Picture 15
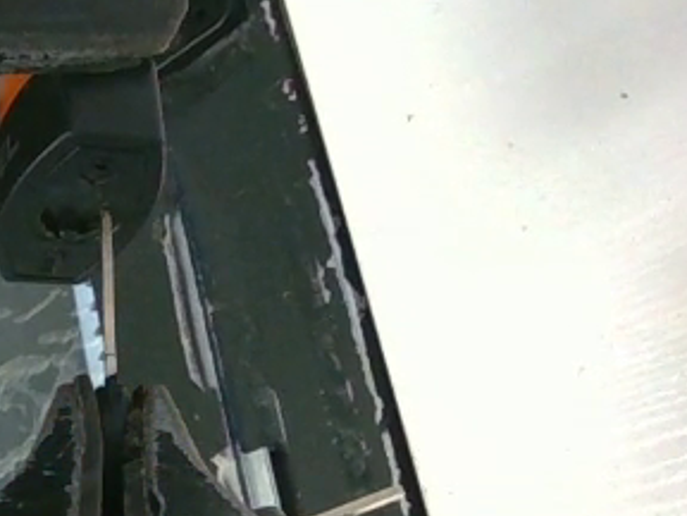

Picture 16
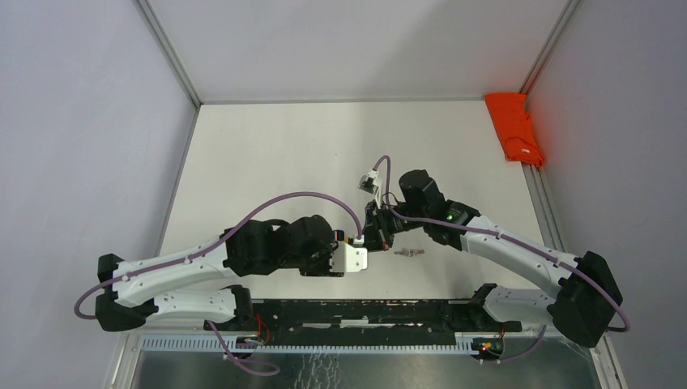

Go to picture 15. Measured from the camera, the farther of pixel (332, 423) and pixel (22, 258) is pixel (332, 423).
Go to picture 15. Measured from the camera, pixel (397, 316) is 34.7 centimetres away.
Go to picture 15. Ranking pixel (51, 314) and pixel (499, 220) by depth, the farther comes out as pixel (51, 314).
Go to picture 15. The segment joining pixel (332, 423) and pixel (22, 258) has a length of 19.9 centimetres.
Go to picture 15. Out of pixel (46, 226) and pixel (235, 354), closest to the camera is pixel (46, 226).
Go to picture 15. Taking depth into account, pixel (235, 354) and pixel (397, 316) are 6.6 centimetres apart.
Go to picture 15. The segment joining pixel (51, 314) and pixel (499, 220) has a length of 20.3 centimetres.
